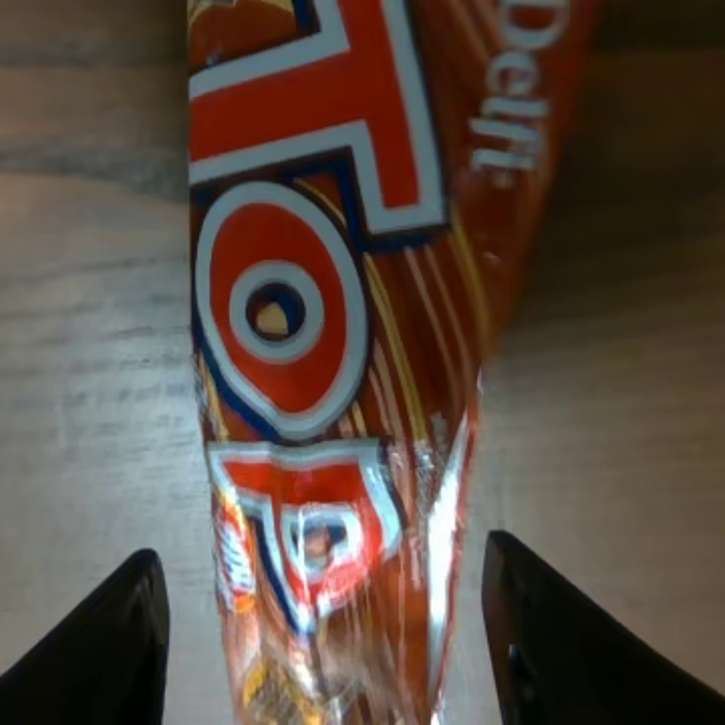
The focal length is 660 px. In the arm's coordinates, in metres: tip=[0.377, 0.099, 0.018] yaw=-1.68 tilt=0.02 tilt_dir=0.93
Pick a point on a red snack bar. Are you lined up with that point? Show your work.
Red snack bar: at (323, 321)
Spot straight below the gripper: (309, 485)
Error right in the picture ≈ 0.001 m
Error up in the picture ≈ 0.041 m
Picture right, in the arm's axes = (cos(yaw), sin(yaw)) = (cos(-1.68), sin(-1.68)) = (-0.109, -0.994)
Picture up, in the arm's axes = (-sin(yaw), cos(yaw)) = (0.994, -0.109)
Move = error right × picture right + error up × picture up = 0.001 × (-0.109, -0.994) + 0.041 × (0.994, -0.109) = (0.041, -0.005) m
New position = tip + move = (0.377, 0.099) + (0.041, -0.005) = (0.418, 0.094) m
Distance to move = √(0.041² + (-0.005)²) = 0.041 m
Lined up (within 0.02 m)? 0.041 ≥ 0.02, so no
